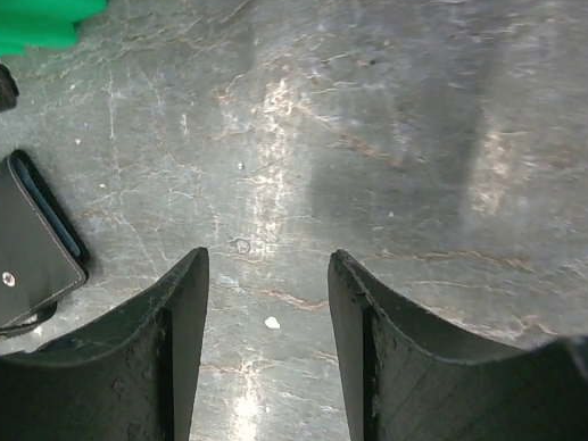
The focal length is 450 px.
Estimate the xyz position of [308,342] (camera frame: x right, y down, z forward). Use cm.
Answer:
(0.7, 5.9, 21.7)

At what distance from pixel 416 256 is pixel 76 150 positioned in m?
0.177

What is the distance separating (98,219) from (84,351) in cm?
18.3

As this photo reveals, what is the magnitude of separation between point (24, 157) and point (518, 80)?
0.243 metres

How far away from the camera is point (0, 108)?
114 mm

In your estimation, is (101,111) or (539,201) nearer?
(539,201)

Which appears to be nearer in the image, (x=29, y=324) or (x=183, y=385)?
(x=183, y=385)

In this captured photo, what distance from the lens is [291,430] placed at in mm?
236

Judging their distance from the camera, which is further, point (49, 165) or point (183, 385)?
point (49, 165)

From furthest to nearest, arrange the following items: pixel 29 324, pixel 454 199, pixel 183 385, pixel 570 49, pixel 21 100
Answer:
pixel 29 324 > pixel 21 100 > pixel 454 199 > pixel 570 49 > pixel 183 385

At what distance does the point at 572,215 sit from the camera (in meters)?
0.166

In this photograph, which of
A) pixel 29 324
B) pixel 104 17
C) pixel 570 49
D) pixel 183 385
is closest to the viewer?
pixel 183 385

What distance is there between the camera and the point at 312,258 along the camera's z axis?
0.203 meters

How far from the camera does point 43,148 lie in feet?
0.768

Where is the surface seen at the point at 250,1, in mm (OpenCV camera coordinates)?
(-18, -90, 178)

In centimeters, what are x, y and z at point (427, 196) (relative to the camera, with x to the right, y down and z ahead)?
(5.3, -1.0, 18.0)

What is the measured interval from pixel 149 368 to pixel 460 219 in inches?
5.46

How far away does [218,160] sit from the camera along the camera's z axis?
0.204 meters

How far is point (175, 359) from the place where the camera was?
0.315 feet

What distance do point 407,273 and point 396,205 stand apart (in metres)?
0.030

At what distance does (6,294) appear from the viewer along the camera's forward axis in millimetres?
257

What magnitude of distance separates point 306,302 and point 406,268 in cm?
5.0

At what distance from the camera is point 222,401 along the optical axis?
0.805 feet
